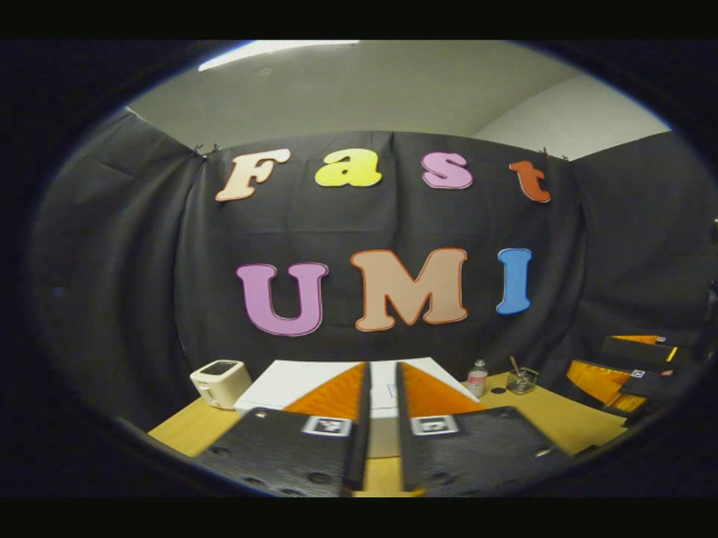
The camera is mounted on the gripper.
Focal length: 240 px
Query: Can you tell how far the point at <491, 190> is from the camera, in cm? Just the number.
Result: 74.7
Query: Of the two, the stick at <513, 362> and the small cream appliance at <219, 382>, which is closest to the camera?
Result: small cream appliance
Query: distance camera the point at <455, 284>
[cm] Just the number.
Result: 70.9
